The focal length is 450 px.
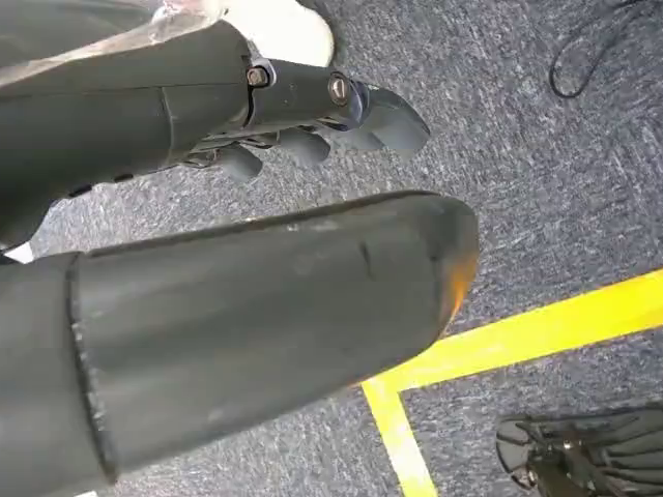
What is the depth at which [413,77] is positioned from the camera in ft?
2.104

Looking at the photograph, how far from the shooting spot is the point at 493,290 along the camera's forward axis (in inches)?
24.17

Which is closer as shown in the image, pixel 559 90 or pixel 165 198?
pixel 559 90

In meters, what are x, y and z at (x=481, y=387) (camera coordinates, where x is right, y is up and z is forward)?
(0.213, -0.199, 0.638)

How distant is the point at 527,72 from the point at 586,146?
4.60 inches

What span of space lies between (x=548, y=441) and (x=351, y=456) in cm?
34.3

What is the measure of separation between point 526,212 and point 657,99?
7.04 inches

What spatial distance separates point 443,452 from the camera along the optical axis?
683mm

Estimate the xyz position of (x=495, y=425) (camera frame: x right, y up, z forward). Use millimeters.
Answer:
(231, -250, 632)

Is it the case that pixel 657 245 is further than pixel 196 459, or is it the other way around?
pixel 196 459

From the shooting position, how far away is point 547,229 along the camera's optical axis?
0.570 metres

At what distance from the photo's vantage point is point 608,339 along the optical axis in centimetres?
54.5

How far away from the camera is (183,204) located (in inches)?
37.26

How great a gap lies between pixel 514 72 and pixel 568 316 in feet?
1.035

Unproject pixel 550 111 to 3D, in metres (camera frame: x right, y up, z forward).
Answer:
(0.268, 0.169, 0.553)

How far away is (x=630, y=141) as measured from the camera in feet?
1.687

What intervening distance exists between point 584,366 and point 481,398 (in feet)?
0.477

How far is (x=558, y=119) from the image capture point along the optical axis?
1.802 ft

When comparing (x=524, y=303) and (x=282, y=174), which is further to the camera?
(x=282, y=174)

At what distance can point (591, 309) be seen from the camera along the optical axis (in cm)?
55.2

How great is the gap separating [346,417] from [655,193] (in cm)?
56.4
